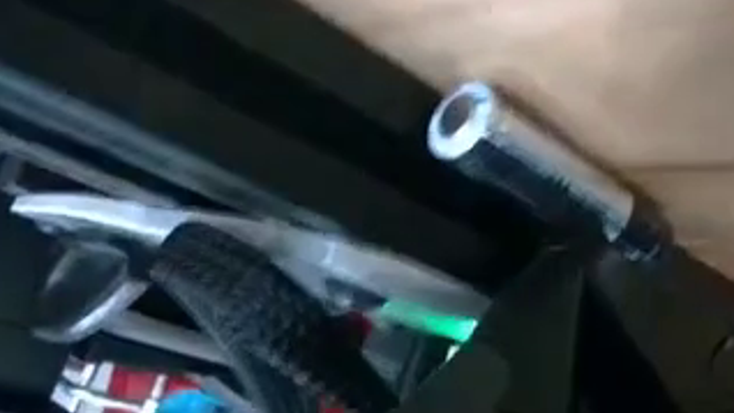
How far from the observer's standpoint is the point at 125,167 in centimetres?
10.0

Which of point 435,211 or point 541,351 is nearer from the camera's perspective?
point 541,351

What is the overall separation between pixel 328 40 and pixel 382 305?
4.7 centimetres

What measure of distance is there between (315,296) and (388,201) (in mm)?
26

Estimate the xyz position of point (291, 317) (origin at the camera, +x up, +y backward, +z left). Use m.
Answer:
(-0.016, -0.116, 0.010)

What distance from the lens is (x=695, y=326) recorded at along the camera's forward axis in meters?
0.07

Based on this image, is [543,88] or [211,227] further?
[211,227]

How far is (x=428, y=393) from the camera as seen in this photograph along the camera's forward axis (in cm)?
6.5

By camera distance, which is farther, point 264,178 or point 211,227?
point 211,227

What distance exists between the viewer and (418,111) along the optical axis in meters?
0.10

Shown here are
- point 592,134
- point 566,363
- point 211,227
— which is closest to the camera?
point 566,363

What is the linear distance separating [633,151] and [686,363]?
1.37 inches

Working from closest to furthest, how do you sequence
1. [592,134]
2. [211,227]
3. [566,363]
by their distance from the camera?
1. [566,363]
2. [592,134]
3. [211,227]

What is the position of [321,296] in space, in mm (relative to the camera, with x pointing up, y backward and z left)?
(-14, -123, 6)

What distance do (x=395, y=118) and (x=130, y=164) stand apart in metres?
0.03

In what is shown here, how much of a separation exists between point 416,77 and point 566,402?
49mm

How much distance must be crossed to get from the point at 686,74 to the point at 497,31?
0.02 metres

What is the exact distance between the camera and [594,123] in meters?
0.09

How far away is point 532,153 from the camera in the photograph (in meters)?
0.09

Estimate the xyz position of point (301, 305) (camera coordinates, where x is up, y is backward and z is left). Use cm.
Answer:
(-1.5, -11.7, 0.9)

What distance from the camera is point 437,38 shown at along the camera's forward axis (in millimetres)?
83

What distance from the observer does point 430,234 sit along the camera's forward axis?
10.6 cm

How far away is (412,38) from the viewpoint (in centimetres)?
8.6
